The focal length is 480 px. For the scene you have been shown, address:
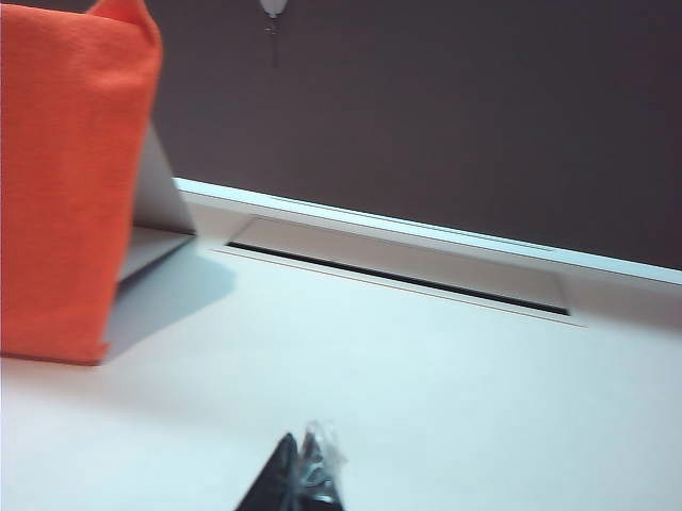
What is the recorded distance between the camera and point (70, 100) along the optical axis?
0.32 metres

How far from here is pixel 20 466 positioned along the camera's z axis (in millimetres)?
263

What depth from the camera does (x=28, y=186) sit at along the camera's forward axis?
1.089 feet

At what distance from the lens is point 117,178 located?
326 millimetres

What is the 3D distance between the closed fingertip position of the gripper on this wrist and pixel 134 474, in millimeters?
222

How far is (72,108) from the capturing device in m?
0.32

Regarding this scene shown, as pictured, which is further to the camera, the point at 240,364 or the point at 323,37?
the point at 323,37

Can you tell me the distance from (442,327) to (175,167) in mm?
426

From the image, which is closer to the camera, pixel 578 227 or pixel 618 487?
pixel 618 487

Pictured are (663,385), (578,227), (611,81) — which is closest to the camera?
(663,385)

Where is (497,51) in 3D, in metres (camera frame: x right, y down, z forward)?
(0.160, -0.216, 0.519)

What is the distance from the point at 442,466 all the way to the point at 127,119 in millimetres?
300

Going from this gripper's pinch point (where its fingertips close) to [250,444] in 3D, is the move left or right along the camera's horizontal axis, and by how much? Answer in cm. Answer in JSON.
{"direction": "left", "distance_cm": 5.0}

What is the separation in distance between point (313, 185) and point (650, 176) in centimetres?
39.0

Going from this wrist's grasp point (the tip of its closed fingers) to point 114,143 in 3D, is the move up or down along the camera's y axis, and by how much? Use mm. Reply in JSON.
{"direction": "up", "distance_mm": 110}

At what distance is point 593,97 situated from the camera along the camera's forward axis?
51.8cm

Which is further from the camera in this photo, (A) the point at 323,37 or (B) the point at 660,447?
(A) the point at 323,37

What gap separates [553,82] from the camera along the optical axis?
520mm

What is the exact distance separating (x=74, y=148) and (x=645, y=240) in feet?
1.93

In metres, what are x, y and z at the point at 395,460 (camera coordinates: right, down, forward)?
(0.030, 0.129, 0.303)

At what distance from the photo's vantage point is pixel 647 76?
49.9cm

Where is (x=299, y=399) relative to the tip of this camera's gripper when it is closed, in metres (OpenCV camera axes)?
(-0.024, 0.065, 0.243)

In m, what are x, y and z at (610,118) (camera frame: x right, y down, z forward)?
(0.283, -0.146, 0.524)

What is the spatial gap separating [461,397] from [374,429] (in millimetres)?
79

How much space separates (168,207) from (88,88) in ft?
0.65

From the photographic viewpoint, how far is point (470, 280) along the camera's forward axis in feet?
1.76

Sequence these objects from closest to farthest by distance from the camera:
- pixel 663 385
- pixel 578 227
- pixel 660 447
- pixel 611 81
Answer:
pixel 660 447
pixel 663 385
pixel 611 81
pixel 578 227
